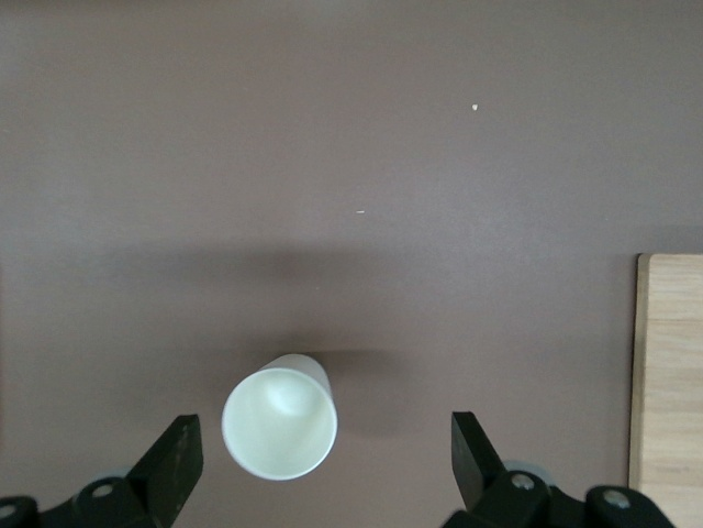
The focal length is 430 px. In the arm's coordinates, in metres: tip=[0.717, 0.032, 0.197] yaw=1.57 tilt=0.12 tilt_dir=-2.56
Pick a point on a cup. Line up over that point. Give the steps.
Cup: pixel (279, 415)
Spot straight below the gripper: (354, 332)
Offset right in the picture ~ -0.063 m
Offset up in the picture ~ -0.068 m
Picture right, in the arm's axes = (cos(yaw), sin(yaw)) = (cos(1.57), sin(1.57)) = (0.001, 1.000)
Picture up, in the arm's axes = (-sin(yaw), cos(yaw)) = (-1.000, 0.001)
Move = offset right * picture right + offset up * picture up = -0.063 * (0.001, 1.000) + (-0.068) * (-1.000, 0.001) = (0.068, -0.063) m
Target = tip + move = (0.717, 0.032) + (0.068, -0.063) = (0.785, -0.031) m
Length of the move = sqrt(0.068**2 + (-0.063)**2) = 0.093 m
Lined up before moving (within 0.02 m)? 0.093 >= 0.02, so no
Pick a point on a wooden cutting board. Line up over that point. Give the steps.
Wooden cutting board: pixel (667, 367)
Spot straight below the gripper: (354, 332)
Offset right in the picture ~ 0.248 m
Offset up in the picture ~ -0.028 m
Picture right, in the arm's axes = (cos(yaw), sin(yaw)) = (cos(1.57), sin(1.57)) = (0.001, 1.000)
Picture up, in the arm's axes = (-sin(yaw), cos(yaw)) = (-1.000, 0.001)
Move = offset right * picture right + offset up * picture up = 0.248 * (0.001, 1.000) + (-0.028) * (-1.000, 0.001) = (0.028, 0.248) m
Target = tip + move = (0.717, 0.032) + (0.028, 0.248) = (0.745, 0.280) m
Length of the move = sqrt(0.028**2 + 0.248**2) = 0.250 m
Lined up before moving (within 0.02 m)? 0.250 >= 0.02, so no
